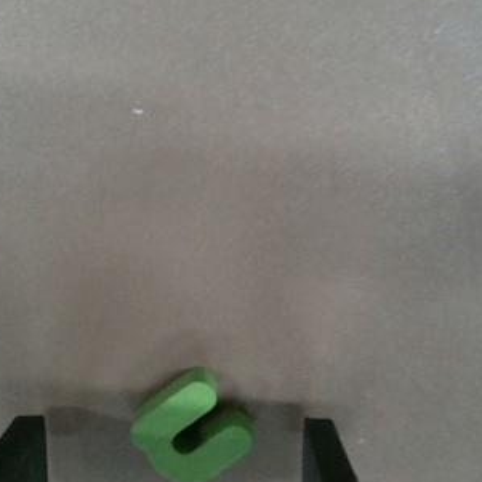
Q: the small green letter seen at (192, 425) how wide
Measure in centimetres.
A: 2.3 centimetres
Q: Guess how far the small green letter seen at (192, 425) is from the lens. Measure in centimetres.
A: 15.7 centimetres
